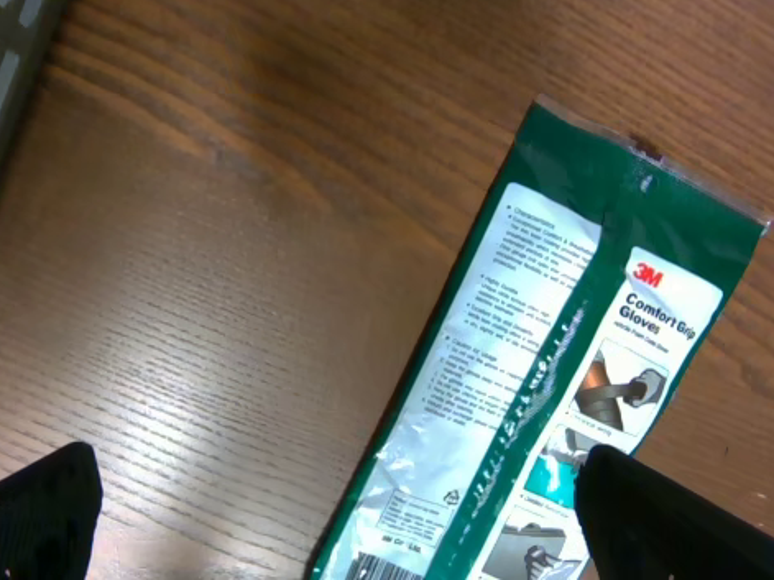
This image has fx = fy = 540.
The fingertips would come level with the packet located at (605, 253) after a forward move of 17 centimetres.
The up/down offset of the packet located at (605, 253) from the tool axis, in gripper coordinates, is 3 centimetres down.
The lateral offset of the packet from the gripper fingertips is 13 centimetres to the right.
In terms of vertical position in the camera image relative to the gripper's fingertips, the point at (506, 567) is further down.
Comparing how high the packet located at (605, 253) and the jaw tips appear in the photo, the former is higher.
